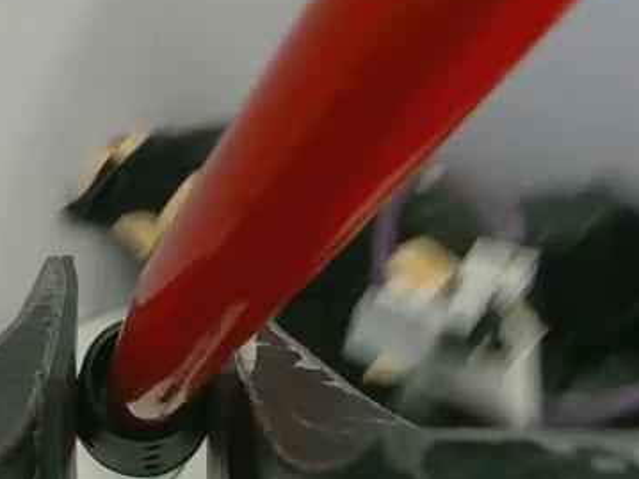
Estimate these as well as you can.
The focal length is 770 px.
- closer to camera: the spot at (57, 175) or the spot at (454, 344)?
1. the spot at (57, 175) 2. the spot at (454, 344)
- 2
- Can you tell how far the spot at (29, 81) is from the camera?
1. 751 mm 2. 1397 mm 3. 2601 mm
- 1
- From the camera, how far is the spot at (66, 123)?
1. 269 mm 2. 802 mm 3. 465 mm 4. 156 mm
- 2
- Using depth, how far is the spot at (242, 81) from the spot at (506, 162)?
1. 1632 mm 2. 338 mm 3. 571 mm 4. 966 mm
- 2
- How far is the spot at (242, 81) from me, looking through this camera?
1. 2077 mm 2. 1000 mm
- 2
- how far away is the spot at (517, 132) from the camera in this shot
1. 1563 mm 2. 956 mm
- 2
